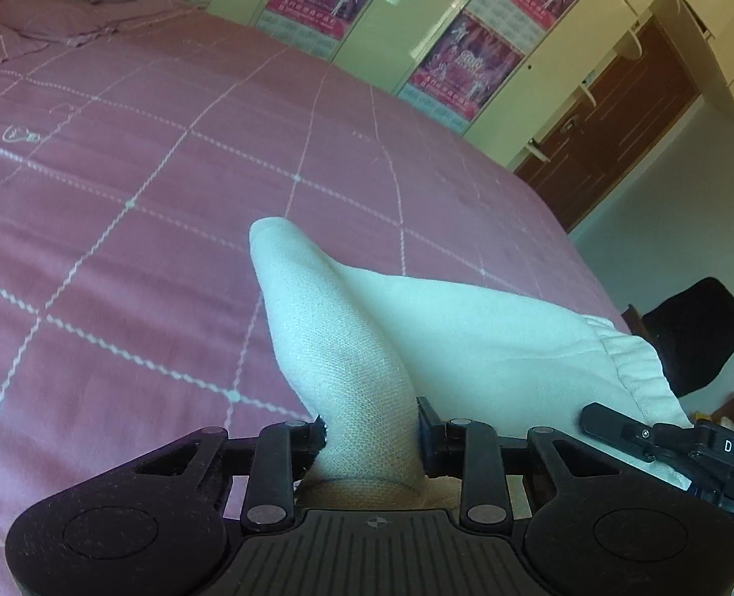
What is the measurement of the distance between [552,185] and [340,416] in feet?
9.752

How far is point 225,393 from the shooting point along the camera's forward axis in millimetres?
236

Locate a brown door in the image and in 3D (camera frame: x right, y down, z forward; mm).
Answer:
(604, 114), at (1700, -1361, 2094)

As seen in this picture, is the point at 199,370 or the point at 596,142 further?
the point at 596,142

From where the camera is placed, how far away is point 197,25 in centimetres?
76.8

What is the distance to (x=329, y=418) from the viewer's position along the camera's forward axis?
121mm

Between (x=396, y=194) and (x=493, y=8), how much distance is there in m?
1.517

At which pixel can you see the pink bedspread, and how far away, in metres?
(126, 209), 0.288 metres

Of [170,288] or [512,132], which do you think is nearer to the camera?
[170,288]

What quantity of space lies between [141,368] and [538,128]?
2130mm

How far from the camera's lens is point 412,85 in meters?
1.609

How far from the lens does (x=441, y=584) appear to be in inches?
1.69

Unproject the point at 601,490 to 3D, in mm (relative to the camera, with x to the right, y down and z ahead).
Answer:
(47, 38, 58)

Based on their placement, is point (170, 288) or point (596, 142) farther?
point (596, 142)

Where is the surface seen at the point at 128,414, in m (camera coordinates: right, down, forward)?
(-0.146, 0.069, 0.187)

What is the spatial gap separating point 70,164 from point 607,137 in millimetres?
3071

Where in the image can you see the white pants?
[458, 330]

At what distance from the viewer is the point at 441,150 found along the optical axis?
97.6 centimetres

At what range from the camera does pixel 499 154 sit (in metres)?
1.887

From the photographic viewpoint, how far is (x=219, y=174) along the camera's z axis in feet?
1.247

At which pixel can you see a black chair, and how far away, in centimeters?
(694, 340), 153.1 centimeters
